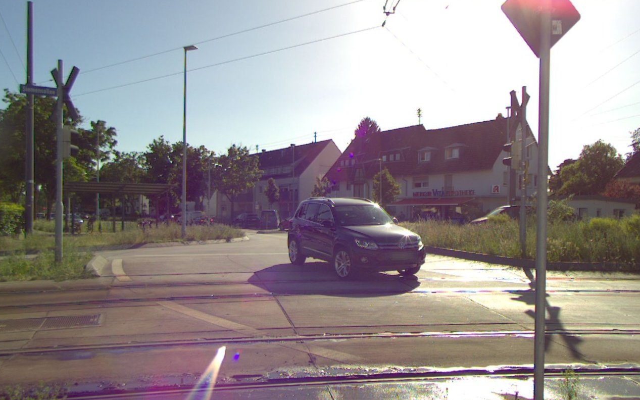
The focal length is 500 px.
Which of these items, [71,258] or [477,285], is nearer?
[477,285]

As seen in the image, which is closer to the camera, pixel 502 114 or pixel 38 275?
pixel 38 275

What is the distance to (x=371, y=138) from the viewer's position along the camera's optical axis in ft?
214

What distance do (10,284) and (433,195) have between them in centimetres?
4397

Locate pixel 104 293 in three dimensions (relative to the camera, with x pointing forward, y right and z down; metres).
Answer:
(8.14, -3.56, 1.48)

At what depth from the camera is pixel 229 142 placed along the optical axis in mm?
66236

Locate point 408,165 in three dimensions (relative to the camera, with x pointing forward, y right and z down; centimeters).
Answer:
(5392, 953, -356)

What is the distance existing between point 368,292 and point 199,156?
69550 mm

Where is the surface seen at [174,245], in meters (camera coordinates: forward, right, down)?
(18.51, -5.44, 1.63)

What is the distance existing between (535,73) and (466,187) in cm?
4523

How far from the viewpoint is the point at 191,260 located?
497 inches

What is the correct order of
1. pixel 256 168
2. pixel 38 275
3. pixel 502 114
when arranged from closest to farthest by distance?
pixel 38 275 < pixel 502 114 < pixel 256 168

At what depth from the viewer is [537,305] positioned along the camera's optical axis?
738cm

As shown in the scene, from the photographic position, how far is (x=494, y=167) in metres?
46.4

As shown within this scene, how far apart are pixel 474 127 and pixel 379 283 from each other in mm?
45518

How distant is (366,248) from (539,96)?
7177mm

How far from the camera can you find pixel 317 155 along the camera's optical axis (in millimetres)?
73716

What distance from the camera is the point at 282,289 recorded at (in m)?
8.66

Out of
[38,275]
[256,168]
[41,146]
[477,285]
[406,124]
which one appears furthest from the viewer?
[256,168]

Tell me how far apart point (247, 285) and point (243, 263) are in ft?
9.96

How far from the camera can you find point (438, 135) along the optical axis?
5504cm

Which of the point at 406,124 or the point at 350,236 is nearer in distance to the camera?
the point at 350,236

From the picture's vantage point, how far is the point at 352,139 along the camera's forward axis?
68614 mm
